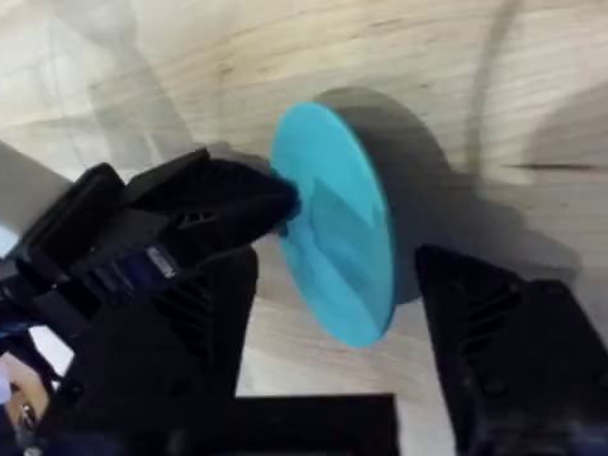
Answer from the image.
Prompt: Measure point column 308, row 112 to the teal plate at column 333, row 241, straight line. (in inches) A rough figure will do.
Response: 2

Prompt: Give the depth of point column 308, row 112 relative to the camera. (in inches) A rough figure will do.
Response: 8

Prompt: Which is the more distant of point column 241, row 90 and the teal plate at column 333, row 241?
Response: point column 241, row 90

